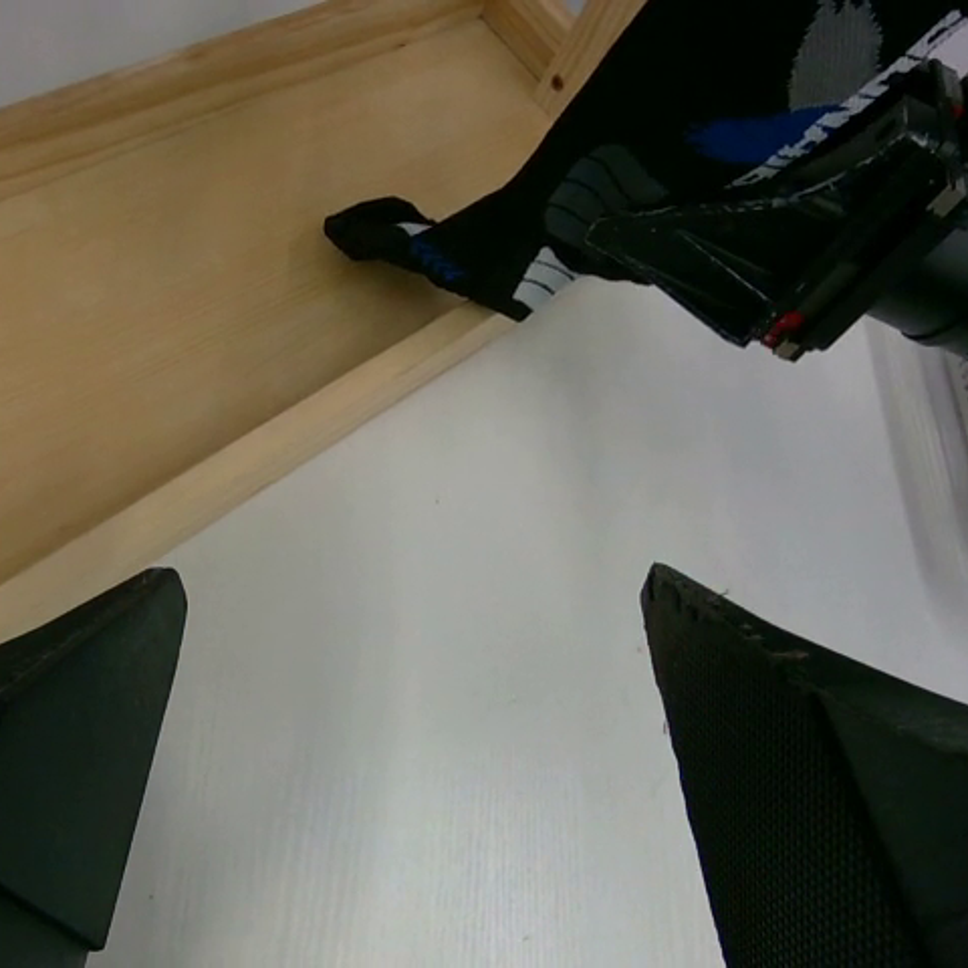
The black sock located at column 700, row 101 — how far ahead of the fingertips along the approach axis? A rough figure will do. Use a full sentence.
To be level with the black sock located at column 700, row 101, the gripper must still advance 8 inches.
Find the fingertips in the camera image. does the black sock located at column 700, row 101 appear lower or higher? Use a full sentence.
The black sock located at column 700, row 101 is higher in the camera image.
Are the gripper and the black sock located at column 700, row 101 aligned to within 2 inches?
no
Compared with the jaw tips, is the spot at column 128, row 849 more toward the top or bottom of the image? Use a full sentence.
The spot at column 128, row 849 is closer to the bottom edge than the jaw tips.
